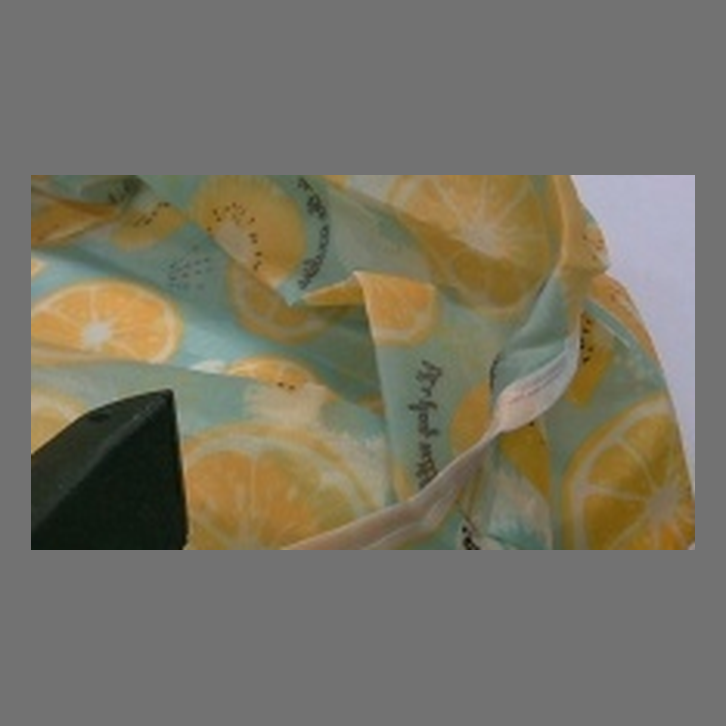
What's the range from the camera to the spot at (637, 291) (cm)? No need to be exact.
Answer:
24
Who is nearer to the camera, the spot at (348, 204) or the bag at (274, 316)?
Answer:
spot at (348, 204)
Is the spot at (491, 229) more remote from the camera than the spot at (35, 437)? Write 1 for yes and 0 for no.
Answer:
1
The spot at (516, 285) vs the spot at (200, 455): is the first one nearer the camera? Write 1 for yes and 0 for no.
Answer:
0
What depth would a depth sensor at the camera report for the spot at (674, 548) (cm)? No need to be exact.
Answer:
15
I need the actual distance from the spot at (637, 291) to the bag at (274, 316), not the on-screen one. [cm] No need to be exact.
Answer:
13
